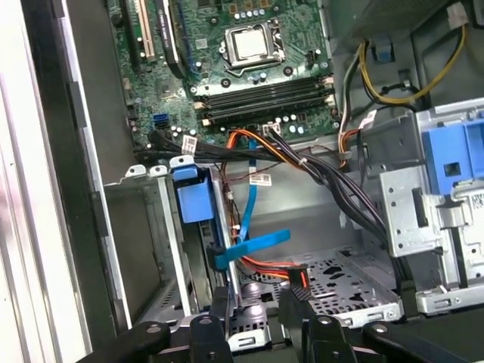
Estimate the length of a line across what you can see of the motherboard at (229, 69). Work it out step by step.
Real size: about 25.0 cm
Endpoints: (121, 74), (330, 65)
Apparent size = sqrt((330 - 121)^2 + (74 - 65)^2) = 209 px
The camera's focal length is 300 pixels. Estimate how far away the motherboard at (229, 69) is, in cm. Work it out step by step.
Depth = focal length * real size / apparent size = 300 * 25.0 / 209 = 35.9 cm
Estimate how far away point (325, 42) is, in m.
0.36
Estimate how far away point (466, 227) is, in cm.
21.4
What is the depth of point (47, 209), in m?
0.38
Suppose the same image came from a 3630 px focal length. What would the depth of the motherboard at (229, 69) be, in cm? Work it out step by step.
Depth = focal length * real size / apparent size = 3630 * 25.0 / 209 = 434.2 cm
